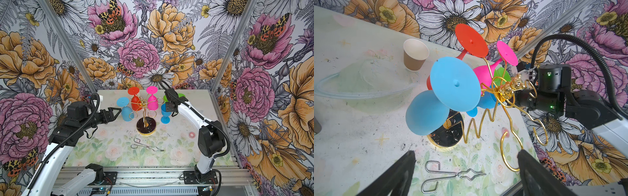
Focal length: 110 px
camera range to the paper cup located at 415,54 = 40 centimetres
the surface at 569,157 distance to camera = 63 centimetres
the surface at 422,176 z distance from camera = 33 centimetres
the surface at 432,189 depth estimate = 33 centimetres
range the paper cup located at 415,54 to the surface at 476,23 = 37 centimetres
true distance the surface at 569,157 to the surface at 577,10 = 78 centimetres
the surface at 476,23 distance from viewpoint = 58 centimetres
the surface at 548,62 z-depth = 73 centimetres
